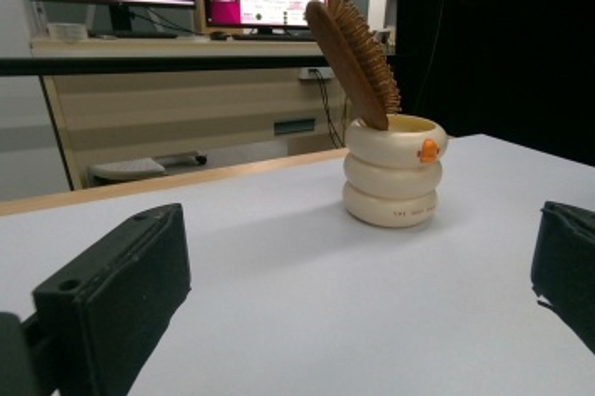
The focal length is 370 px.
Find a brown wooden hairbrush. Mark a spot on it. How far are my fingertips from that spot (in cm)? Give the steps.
Where the fingertips would meet: pixel (353, 215), depth ~ 11.2 cm
Brown wooden hairbrush: pixel (352, 51), depth ~ 30.0 cm
Ahead = object depth - fingertip depth = 30.0 - 11.2 = 18.8 cm
Right of the fingertips ~ 1.7 cm
Down from the fingertips ~ -12.5 cm
Total distance = sqrt(ahead**2 + right**2 + down**2) = sqrt(18.8**2 + 1.7**2 + (-12.5)**2) = 22.6 cm
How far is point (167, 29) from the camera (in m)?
1.790
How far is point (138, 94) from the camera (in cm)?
131.5
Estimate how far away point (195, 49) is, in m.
1.322
